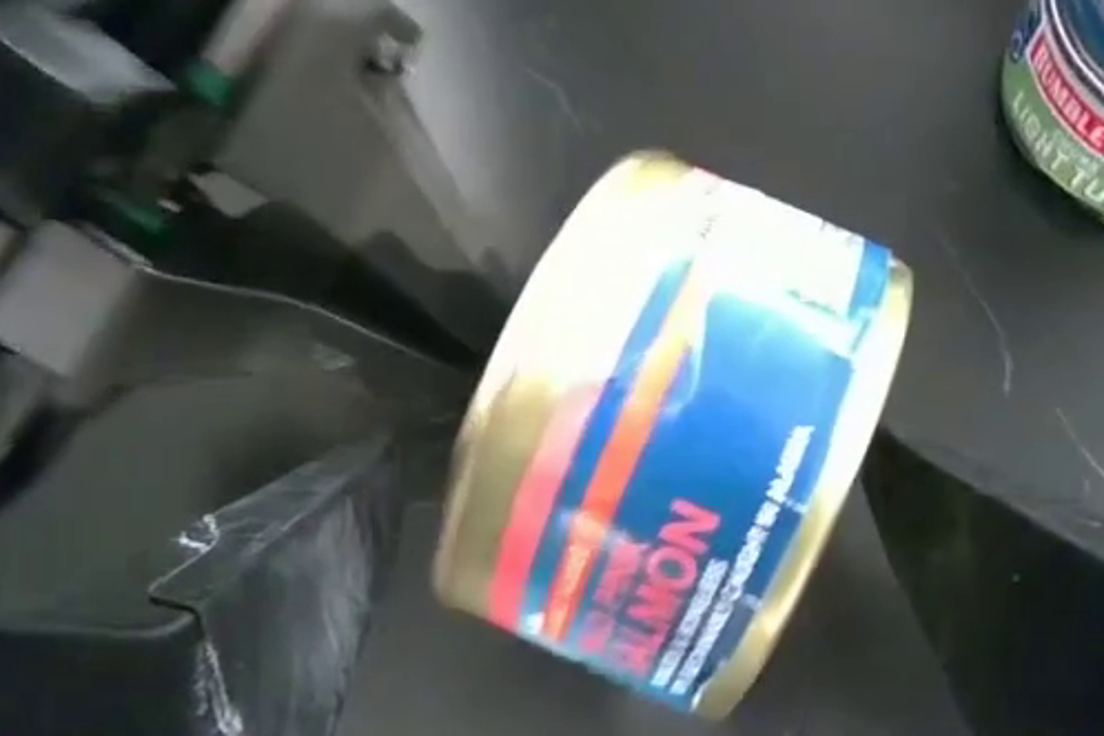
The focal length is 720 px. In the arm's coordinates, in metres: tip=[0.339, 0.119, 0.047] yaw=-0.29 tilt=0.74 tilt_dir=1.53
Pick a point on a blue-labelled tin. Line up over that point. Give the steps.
Blue-labelled tin: at (679, 404)
Going straight down, the gripper lands at: (654, 462)
Gap right in the image ≈ 0.006 m
Gap up in the image ≈ 0.003 m
Image right, in the arm's axes = (cos(yaw), sin(yaw)) = (cos(-0.29), sin(-0.29)) = (0.958, -0.286)
Image up, in the arm's axes = (-sin(yaw), cos(yaw)) = (0.286, 0.958)
Move = gap right · image right + gap up · image up = 0.006 · (0.958, -0.286) + 0.003 · (0.286, 0.958) = (0.007, 0.001) m
New position = tip + move = (0.339, 0.119) + (0.007, 0.001) = (0.346, 0.120) m
Length of the move = √(0.007² + 0.001²) = 0.007 m
Lined up before the move (within 0.02 m)? 0.007 < 0.02, so yes
